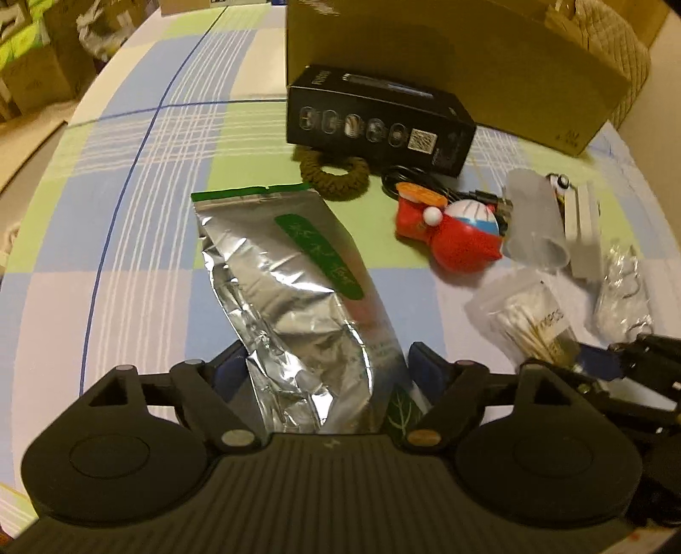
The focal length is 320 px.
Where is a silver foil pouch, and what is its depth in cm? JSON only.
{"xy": [290, 281], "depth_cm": 13.4}
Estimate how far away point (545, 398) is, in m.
0.07
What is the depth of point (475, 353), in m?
0.17
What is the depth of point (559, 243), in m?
0.18
